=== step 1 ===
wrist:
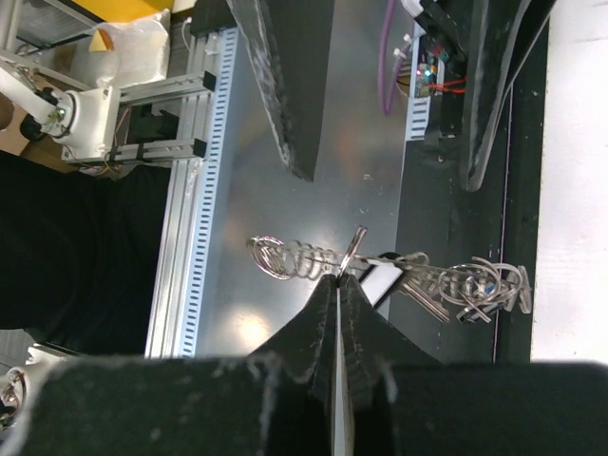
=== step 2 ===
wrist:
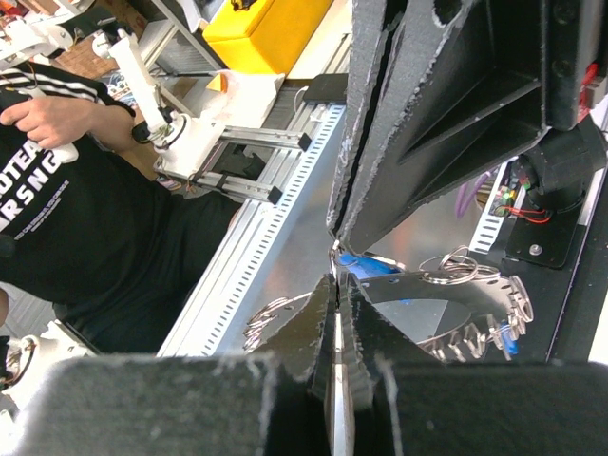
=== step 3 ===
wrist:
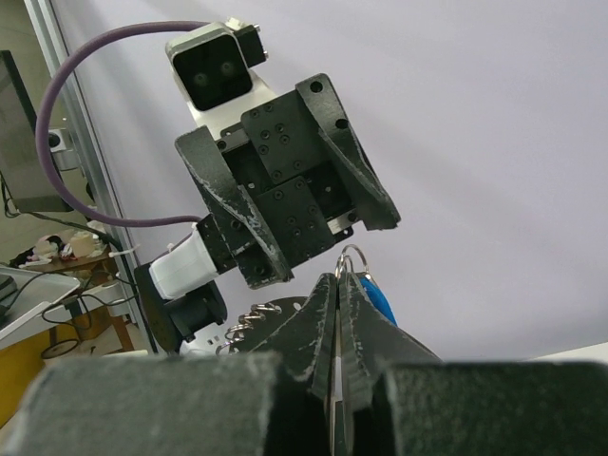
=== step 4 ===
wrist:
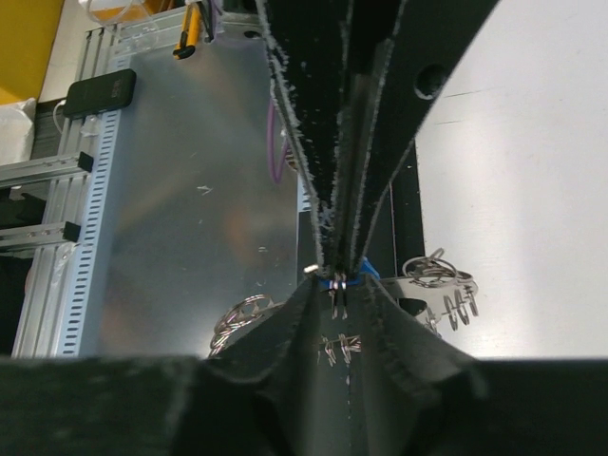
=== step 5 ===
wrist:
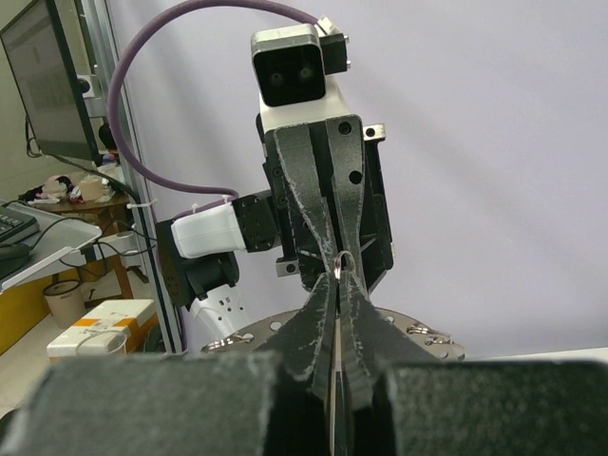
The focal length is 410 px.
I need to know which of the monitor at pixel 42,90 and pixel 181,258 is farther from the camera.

the monitor at pixel 42,90

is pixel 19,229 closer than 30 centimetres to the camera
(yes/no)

no

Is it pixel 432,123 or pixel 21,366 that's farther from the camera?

pixel 21,366

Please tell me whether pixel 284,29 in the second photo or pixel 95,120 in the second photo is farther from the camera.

pixel 284,29 in the second photo

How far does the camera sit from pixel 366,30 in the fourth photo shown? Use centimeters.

9.0 centimetres

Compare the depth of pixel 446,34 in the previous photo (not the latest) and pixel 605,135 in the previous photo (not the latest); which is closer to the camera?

pixel 446,34 in the previous photo (not the latest)

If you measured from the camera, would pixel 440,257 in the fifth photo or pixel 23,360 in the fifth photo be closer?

pixel 440,257 in the fifth photo

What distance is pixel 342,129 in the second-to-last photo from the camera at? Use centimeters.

11.0 centimetres

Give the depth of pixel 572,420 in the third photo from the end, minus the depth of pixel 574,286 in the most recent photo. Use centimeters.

-78.0 centimetres

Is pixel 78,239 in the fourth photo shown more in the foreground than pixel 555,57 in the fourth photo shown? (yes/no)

no

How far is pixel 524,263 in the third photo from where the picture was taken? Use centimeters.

78.9 centimetres

